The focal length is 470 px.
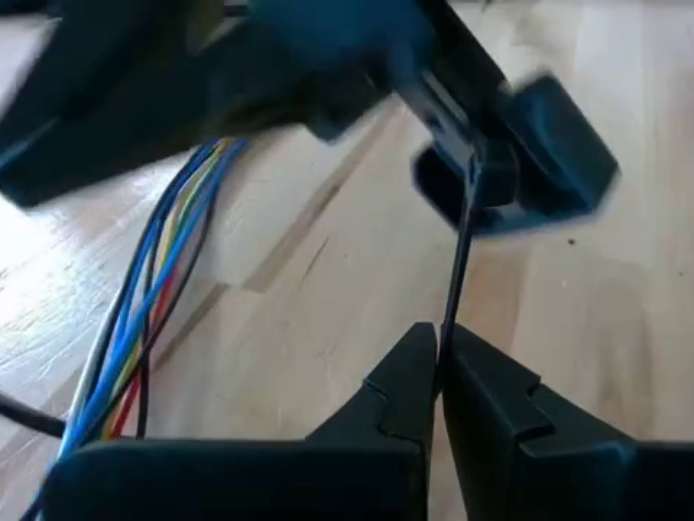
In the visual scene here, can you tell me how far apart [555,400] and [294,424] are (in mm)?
92

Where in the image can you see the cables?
(155, 313)

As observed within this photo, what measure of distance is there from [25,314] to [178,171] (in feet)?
0.307

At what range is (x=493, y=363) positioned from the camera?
79mm

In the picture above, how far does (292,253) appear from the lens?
194 mm

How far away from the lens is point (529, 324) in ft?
0.513

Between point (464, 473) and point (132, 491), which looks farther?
point (464, 473)

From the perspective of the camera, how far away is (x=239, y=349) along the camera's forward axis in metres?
0.162

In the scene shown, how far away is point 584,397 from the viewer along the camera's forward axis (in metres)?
0.135

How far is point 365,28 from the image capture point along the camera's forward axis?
0.095 metres

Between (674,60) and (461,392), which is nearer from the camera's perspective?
(461,392)

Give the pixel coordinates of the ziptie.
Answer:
(460,258)

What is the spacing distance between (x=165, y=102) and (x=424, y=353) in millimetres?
67

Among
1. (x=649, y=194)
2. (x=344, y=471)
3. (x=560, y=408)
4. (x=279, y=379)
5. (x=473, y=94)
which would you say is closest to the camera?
(x=344, y=471)

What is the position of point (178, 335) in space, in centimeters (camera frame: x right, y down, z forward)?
(-5.9, 2.6, 17.0)

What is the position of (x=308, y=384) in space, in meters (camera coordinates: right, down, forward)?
(-0.012, 0.039, 0.150)

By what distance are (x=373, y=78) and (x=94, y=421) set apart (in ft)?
0.418

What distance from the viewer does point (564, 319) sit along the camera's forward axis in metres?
0.156

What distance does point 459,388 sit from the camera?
8.1 cm
